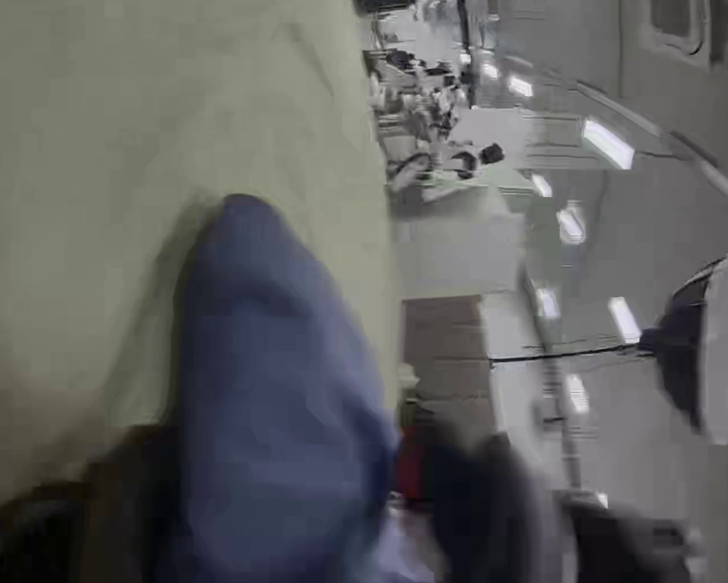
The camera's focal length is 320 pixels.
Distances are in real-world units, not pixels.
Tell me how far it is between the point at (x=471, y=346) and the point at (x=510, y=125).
5.65 m
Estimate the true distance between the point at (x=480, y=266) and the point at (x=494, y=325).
4.55 m
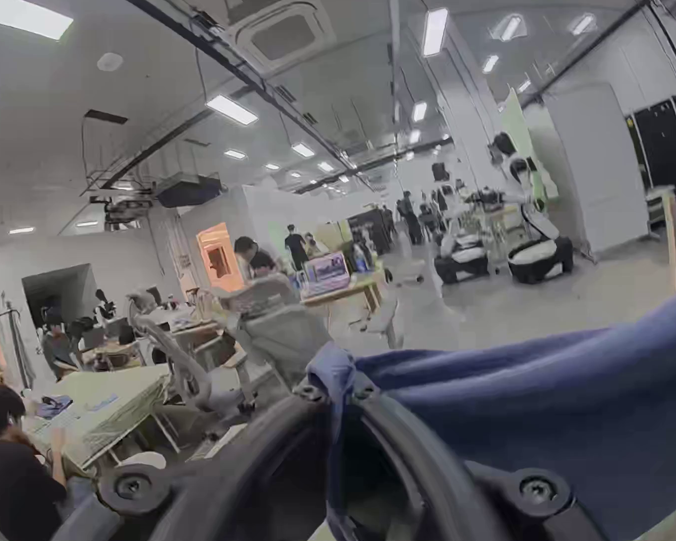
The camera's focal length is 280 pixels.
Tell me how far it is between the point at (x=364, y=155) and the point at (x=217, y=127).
4.10 m
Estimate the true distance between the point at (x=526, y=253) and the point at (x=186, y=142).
7.85 m
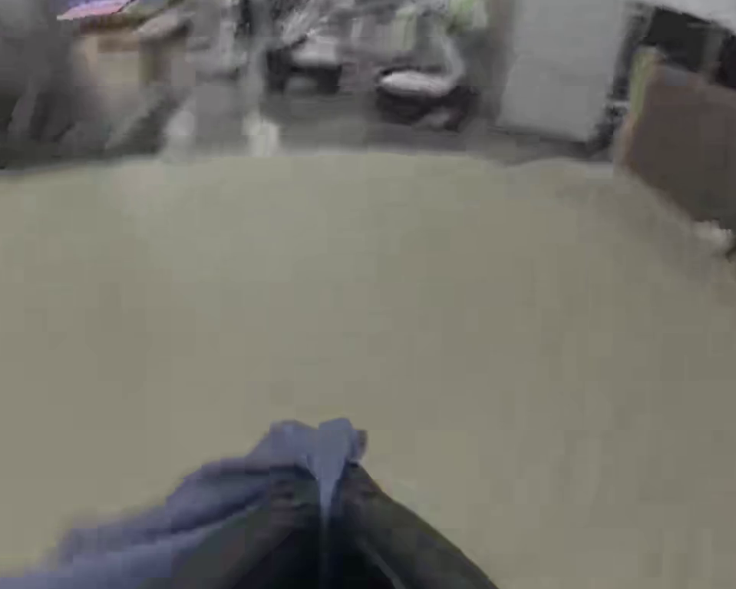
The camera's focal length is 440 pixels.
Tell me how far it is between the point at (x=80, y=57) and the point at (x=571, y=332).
1.00 m
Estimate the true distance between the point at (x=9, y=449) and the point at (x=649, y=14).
5.29 m
